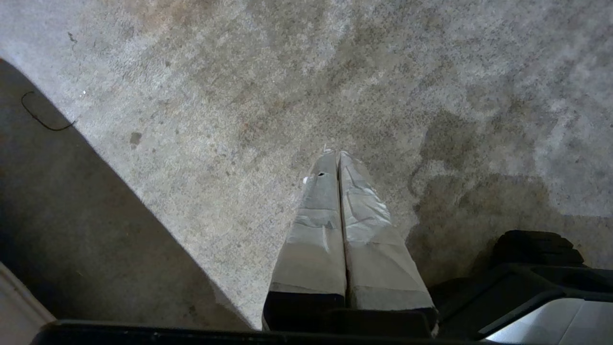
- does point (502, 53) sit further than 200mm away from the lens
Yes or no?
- yes
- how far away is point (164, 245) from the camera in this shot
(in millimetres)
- 564mm
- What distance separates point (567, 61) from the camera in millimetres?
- 492mm
